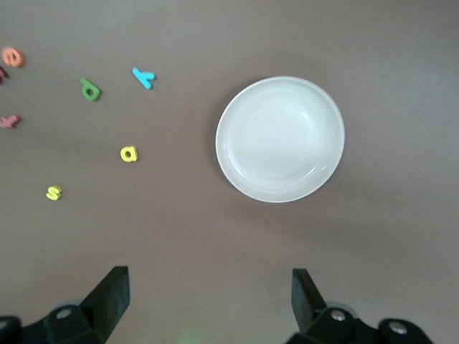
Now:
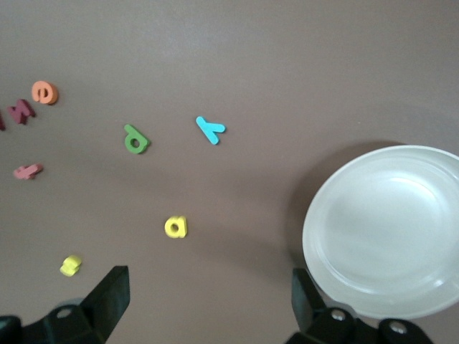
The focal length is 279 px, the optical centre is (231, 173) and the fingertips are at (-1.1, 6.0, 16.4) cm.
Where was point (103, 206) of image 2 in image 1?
[72, 143]
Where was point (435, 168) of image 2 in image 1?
[302, 94]
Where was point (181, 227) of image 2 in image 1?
[133, 153]
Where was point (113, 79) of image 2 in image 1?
[66, 43]
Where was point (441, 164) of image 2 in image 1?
[305, 91]
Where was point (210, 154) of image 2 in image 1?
[146, 96]
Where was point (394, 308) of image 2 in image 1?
[291, 194]
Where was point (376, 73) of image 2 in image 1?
[256, 27]
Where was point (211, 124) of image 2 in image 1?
[144, 73]
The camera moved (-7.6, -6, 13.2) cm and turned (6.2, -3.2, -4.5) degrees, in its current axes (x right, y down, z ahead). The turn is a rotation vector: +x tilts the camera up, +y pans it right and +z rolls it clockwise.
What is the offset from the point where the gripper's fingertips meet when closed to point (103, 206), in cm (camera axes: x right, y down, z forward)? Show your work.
Same point in image 1: (72, 143)
Lens distortion: small
Corrected for the turn = (72, 143) rotated by (-6.2, 3.2, 4.5) degrees = (95, 162)
Disparity in y = 162 - 206 = -44 px
Pixels from centre = 162 - 173 = -11 px
Depth = (focal length · move down - pixels from centre · move ahead) / disparity = (279 · (-6) - (-11) · 13.2) / (-44) = (-1674 - (-145.2)) / (-44) = -1528.8 / (-44) = 34.7 cm
Right of the camera = (x - centre x) · depth / focal length = (103 - 231) · 34.7 / 279 = -15.9 cm
Down from the camera = (y - centre y) · depth / focal length = (206 - 173) · 34.7 / 279 = 4.1 cm
From the fingertips = (right, down, depth) - fingertips = (-15.9, 4.1, 34.7) - (-1.1, 6.0, 16.4) = (-14.8, -1.9, 18.3) cm
Between the fingers? no
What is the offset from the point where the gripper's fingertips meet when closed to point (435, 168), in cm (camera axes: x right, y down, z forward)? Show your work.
Same point in image 1: (302, 94)
Lens distortion: small
Corrected for the turn = (302, 94) rotated by (-6.2, 3.2, 4.5) degrees = (322, 131)
Disparity in x = 322 - 435 = -113 px
Pixels from centre = 322 - 231 = 91 px
Depth = (focal length · move right - pixels from centre · move ahead) / disparity = (279 · (-7.6) - 91 · 13.2) / (-113) = (-2120.4 - 1201.2) / (-113) = -3321.6 / (-113) = 29.4 cm
Right of the camera ≈ 21.9 cm
Down from the camera ≈ -0.5 cm
From the fingertips = (right, down, depth) - fingertips = (21.9, -0.5, 29.4) - (-1.1, 6.0, 16.4) = (23.0, -6.5, 13.0) cm
Between the fingers? no
